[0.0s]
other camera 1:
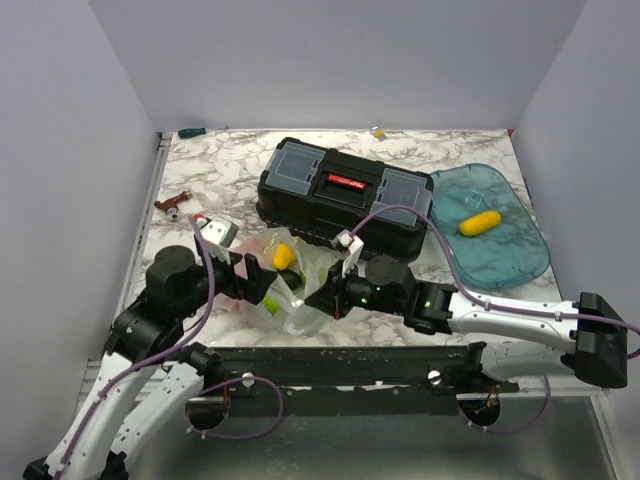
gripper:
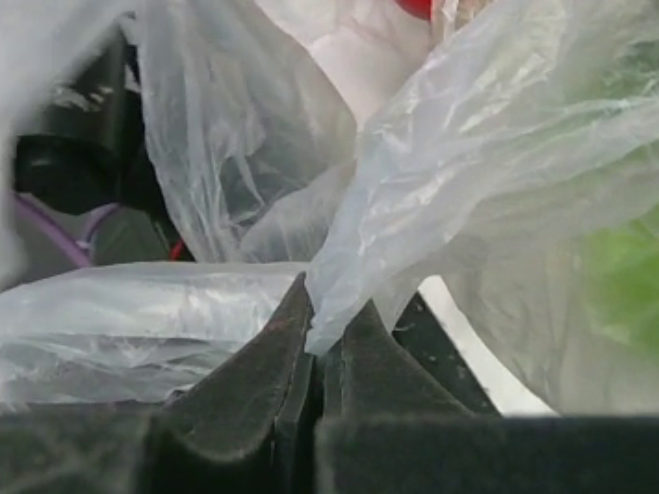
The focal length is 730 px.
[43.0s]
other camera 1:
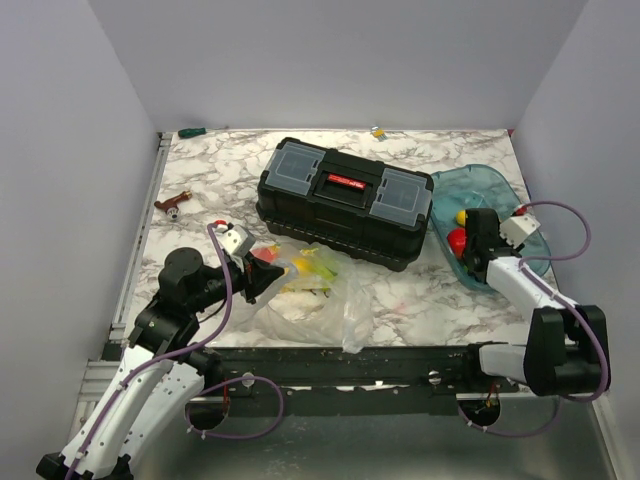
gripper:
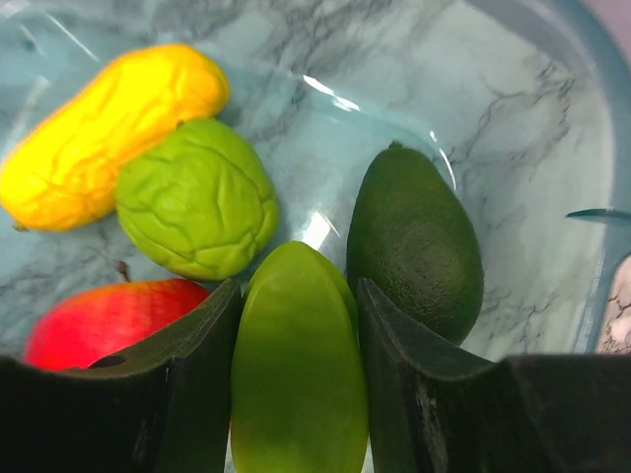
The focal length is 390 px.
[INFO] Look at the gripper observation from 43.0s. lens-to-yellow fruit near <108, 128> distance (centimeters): 16.8
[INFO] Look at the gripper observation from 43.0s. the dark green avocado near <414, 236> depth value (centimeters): 15.9
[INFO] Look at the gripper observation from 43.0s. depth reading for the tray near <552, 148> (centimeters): 21.1
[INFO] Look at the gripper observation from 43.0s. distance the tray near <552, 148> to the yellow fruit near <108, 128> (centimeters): 22.5
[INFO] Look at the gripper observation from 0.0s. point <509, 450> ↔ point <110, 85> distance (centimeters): 34.8
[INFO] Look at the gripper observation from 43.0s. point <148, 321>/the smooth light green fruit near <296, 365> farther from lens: point <148, 321>
